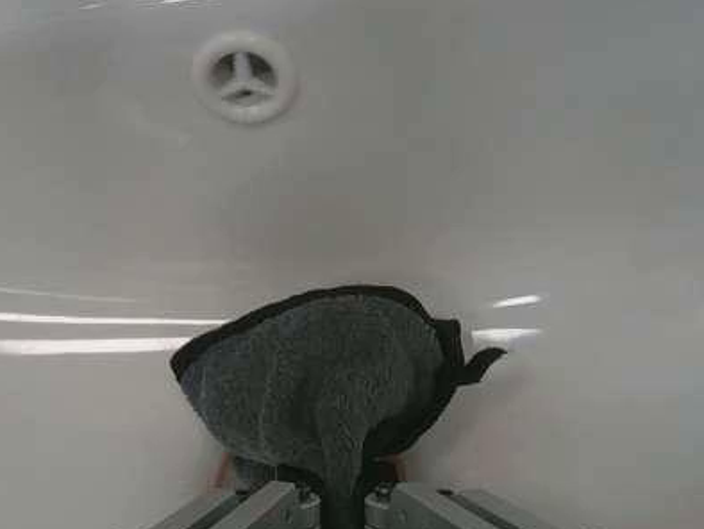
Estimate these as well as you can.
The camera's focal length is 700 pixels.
Operator: Figure out whether the point at (683, 168) or the point at (40, 367) is nearer the camera. Reply in plain English.
Robot: Between the point at (40, 367) and the point at (683, 168), the one closer to the camera is the point at (683, 168).
Operator: Depth reading at the point at (431, 202)? I need it in inches. Reply in plain English.
Robot: The scene depth at the point at (431, 202) is 8.7 inches.
Operator: Looking at this photo, what's the depth of the point at (251, 38)? I need it in inches. Reply in plain English.
Robot: The point at (251, 38) has a depth from the camera of 7.4 inches.
Operator: Looking at this photo, what's the depth of the point at (470, 429)? I need it in inches. Reply in plain English.
Robot: In camera coordinates, the point at (470, 429) has a depth of 9.2 inches.
Operator: How much distance separates the camera from the point at (638, 453)? I need it in inches. Reply in plain English.
Robot: The estimated depth of the point at (638, 453) from the camera is 8.8 inches.
Operator: Is the point at (190, 149) less than 20 inches away from where the picture was taken? (Y/N)
Robot: Y
